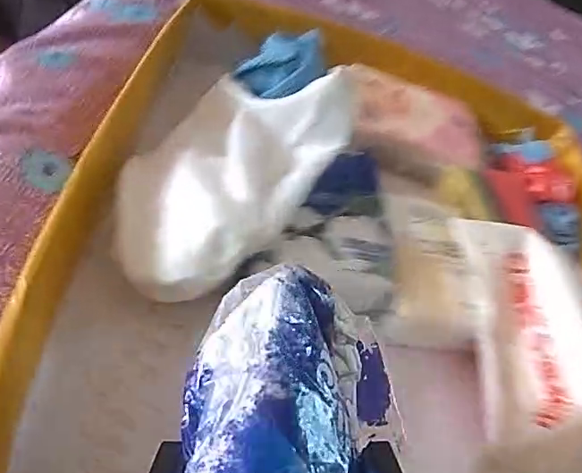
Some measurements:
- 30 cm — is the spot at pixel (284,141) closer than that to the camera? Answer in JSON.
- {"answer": true}
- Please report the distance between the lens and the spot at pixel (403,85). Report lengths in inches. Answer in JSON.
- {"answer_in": 11.1}
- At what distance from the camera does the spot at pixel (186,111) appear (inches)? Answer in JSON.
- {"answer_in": 9.9}
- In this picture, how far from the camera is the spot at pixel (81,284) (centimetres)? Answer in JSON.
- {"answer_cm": 17.2}
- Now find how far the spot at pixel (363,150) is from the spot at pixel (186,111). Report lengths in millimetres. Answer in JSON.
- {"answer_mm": 84}
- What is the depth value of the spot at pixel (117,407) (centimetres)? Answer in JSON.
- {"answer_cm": 15.4}
